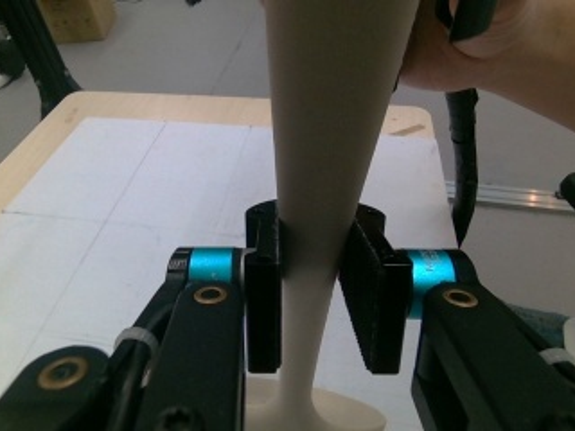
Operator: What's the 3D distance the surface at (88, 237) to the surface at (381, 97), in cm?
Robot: They're about 41.5 centimeters apart.
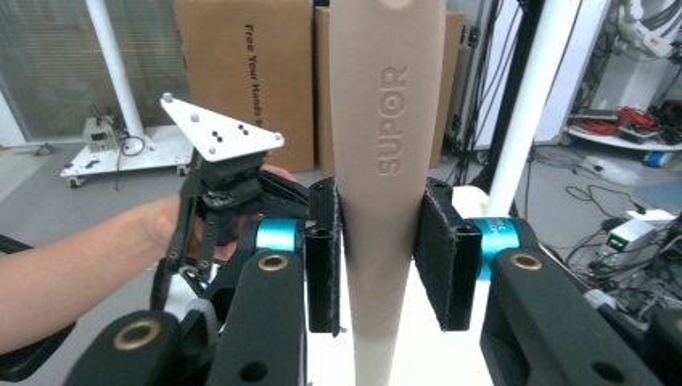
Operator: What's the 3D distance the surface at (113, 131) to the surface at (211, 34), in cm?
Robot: They're about 98.5 centimeters apart.
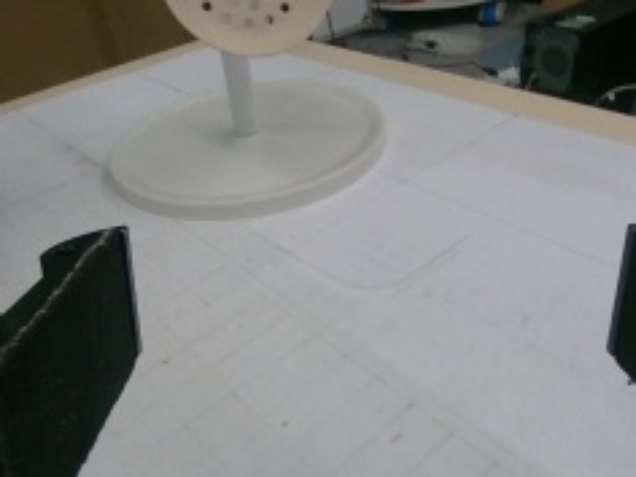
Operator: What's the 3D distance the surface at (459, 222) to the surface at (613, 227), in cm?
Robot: They're about 8.1 centimeters apart.
